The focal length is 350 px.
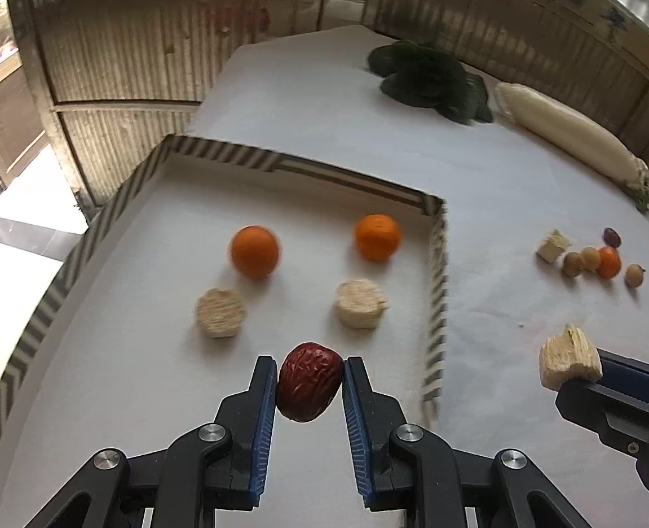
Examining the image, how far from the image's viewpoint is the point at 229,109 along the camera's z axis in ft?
1.12

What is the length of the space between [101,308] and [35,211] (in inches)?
60.45

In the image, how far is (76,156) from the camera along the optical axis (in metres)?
0.86

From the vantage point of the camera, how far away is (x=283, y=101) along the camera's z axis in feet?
1.18

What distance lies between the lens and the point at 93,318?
0.18 metres

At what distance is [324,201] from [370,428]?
0.673 ft

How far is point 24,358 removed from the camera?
137 millimetres

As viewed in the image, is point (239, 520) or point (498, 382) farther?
point (498, 382)

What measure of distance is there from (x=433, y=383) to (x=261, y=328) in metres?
0.10

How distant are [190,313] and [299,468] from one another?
11.1 cm

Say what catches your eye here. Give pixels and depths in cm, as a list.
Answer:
- long white radish (572,135): 39.1 cm
- wrinkled red date (309,389): 10.8 cm
- striped tray (435,279): 22.1 cm

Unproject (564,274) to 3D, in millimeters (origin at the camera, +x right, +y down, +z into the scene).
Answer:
(227, 6, 273)

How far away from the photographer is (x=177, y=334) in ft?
0.62

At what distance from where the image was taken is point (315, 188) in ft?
0.85

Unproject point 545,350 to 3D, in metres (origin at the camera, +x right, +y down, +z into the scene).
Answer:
(0.083, 0.031, 0.108)

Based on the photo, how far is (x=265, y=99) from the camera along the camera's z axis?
359 millimetres

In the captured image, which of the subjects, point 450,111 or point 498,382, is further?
point 450,111

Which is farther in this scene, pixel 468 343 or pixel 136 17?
pixel 136 17
